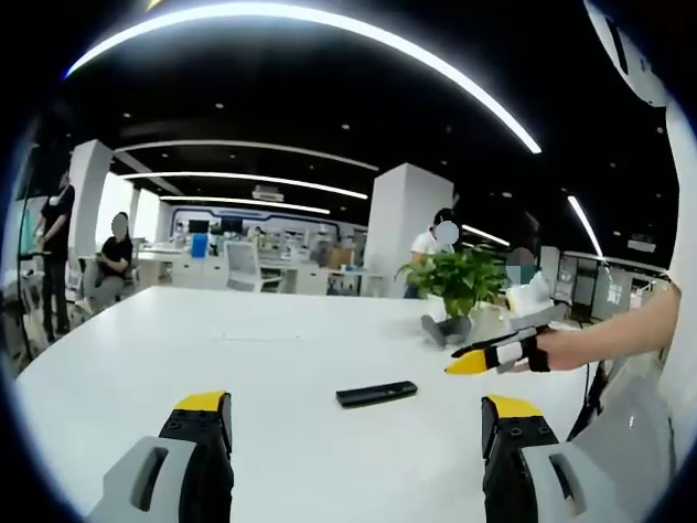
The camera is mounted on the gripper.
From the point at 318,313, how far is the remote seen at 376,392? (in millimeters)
Approximately 515mm.

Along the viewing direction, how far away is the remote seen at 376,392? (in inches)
Depth: 13in.

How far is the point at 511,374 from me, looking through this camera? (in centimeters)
About 41cm.

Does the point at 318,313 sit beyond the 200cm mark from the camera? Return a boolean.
false

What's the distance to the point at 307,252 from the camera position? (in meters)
3.48m or so.

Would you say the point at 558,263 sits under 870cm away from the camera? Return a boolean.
true

